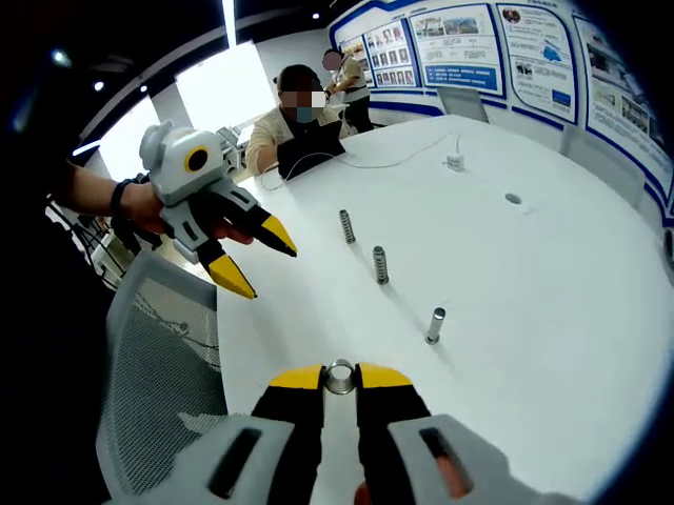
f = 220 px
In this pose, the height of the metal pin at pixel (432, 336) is 5.8 centimetres.
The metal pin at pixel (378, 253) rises 5.6 centimetres from the table.
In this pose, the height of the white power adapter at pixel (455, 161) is 4.1 centimetres.
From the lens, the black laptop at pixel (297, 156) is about 61.0 centimetres away.
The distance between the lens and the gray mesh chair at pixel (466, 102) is 110.7 centimetres.
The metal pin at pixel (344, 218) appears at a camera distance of 32.8 centimetres.
